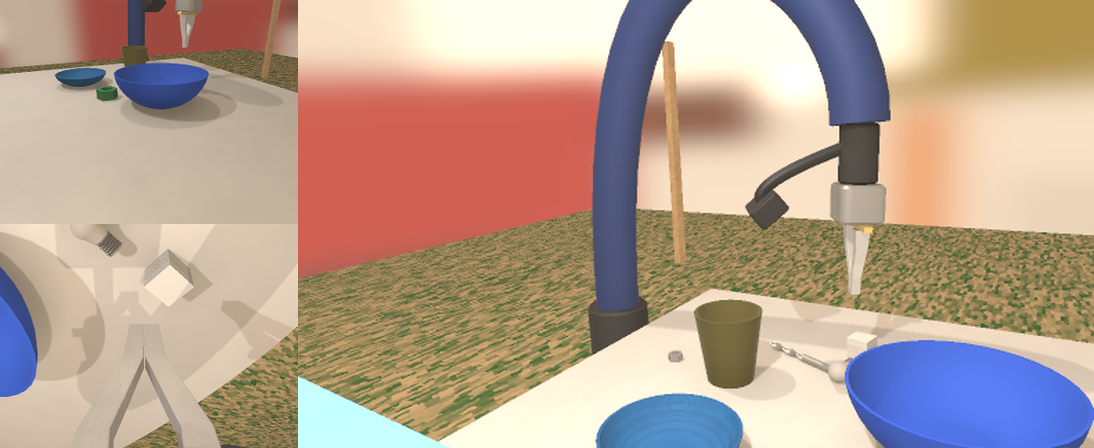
Q: How far does the block at (168, 277) lie from the point of view of this shot?
[A] 166 cm [B] 17 cm [C] 78 cm [D] 37 cm
A: B
Q: I need to know if the spot at (24, 324) is closer than 24 cm to the camera.
[A] No [B] Yes
A: B
Q: What depth does the camera see the bulb at (93, 231) at?
[A] 10 cm [B] 16 cm [C] 6 cm [D] 4 cm
A: B
